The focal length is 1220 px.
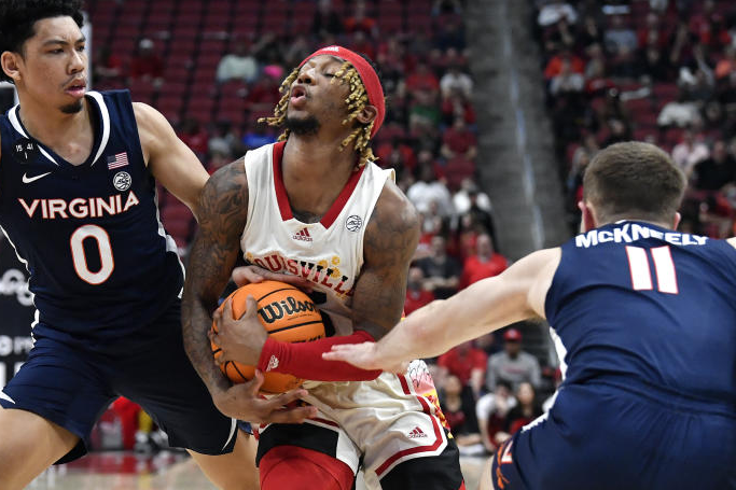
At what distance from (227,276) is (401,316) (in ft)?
1.93

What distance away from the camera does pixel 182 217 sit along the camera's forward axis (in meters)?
15.0

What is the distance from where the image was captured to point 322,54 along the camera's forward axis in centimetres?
403

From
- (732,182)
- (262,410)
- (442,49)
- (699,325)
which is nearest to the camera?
(699,325)

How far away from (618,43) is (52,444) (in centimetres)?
1529

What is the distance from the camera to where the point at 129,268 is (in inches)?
162

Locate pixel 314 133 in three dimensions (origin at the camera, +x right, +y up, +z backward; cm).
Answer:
(-17, 36, -393)

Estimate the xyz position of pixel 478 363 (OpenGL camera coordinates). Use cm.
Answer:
(111, -118, -1218)

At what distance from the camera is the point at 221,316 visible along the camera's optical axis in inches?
150

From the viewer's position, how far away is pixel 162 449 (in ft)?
39.6

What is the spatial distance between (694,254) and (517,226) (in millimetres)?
12746

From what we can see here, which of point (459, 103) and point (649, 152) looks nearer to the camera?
point (649, 152)

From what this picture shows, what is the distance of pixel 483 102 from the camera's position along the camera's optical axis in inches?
731

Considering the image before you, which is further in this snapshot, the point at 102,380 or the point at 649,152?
the point at 102,380

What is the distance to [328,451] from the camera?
3874 mm

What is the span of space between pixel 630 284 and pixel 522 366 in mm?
8805

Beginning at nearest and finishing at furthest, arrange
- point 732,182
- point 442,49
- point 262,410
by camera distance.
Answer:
point 262,410
point 732,182
point 442,49

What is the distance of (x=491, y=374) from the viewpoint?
11.7 m

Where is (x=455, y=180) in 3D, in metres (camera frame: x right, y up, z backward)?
(1.08, 0.80, -15.17)

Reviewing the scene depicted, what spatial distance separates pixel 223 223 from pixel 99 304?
0.54 meters

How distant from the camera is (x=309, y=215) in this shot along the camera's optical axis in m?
4.00

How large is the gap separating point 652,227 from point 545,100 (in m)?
15.0

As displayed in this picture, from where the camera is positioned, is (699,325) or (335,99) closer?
(699,325)
